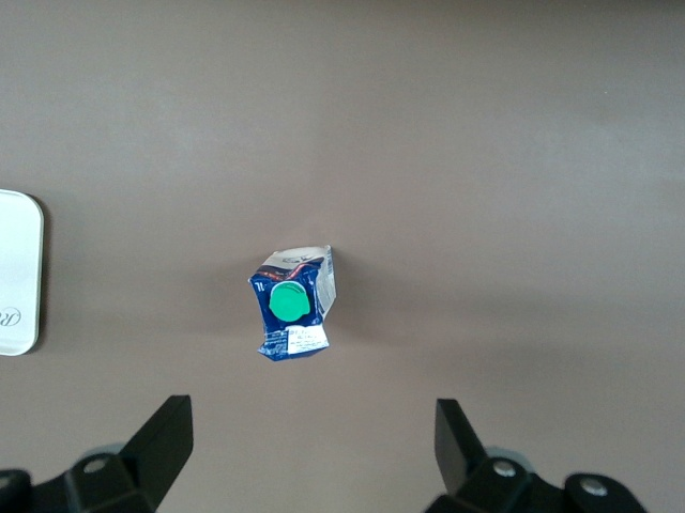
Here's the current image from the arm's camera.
Input: Please tell me the depth of the surface at 255,269 as seen from the camera. In cm, please. Format: JSON
Output: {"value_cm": 54.7}
Input: Give a pixel on the milk, and its distance along the optical axis in cm. Format: JSON
Output: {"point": [290, 304], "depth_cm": 34.7}
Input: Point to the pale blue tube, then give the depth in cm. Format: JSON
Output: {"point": null, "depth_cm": null}
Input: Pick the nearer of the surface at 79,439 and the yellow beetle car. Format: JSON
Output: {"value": null}
Input: The surface at 512,449 is how far from the camera? In cm, please. Format: JSON
Output: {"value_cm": 58.1}
